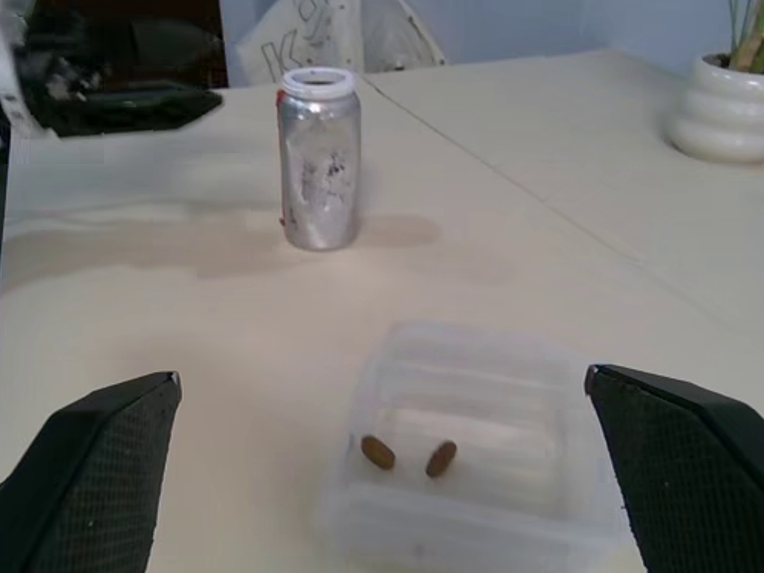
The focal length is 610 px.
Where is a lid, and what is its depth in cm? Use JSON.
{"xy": [310, 83], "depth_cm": 36.7}
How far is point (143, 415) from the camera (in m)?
0.08
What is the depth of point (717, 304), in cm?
36.4
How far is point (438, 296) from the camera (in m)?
0.37
